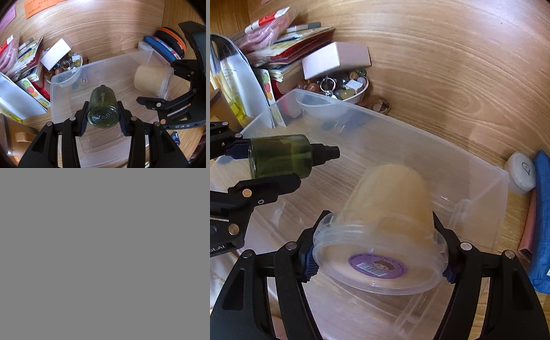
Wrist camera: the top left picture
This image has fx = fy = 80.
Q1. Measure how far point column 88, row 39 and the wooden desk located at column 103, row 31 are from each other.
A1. 5.5 cm

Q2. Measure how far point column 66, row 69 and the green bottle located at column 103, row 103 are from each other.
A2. 13.0 cm

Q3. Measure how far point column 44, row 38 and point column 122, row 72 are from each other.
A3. 23.5 cm

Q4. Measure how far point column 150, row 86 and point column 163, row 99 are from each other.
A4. 3.0 cm

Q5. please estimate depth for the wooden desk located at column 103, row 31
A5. 21.1 cm

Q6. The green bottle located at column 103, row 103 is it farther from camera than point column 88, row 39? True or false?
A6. false

